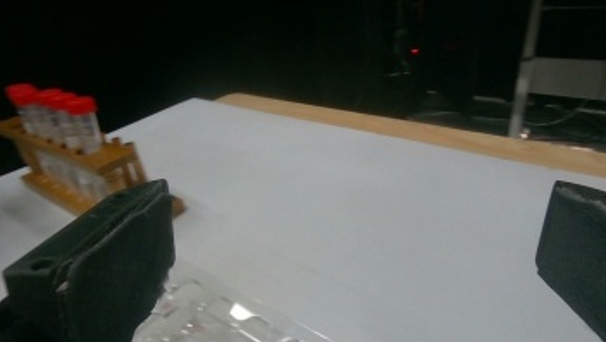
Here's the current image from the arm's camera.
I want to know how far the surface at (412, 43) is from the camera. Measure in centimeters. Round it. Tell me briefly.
I'd estimate 207cm.
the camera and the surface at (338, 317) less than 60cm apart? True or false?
true
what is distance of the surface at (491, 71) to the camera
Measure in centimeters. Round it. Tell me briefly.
I'd estimate 199cm.
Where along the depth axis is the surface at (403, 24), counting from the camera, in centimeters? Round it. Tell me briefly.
198cm or so.
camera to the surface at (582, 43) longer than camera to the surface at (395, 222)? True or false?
true
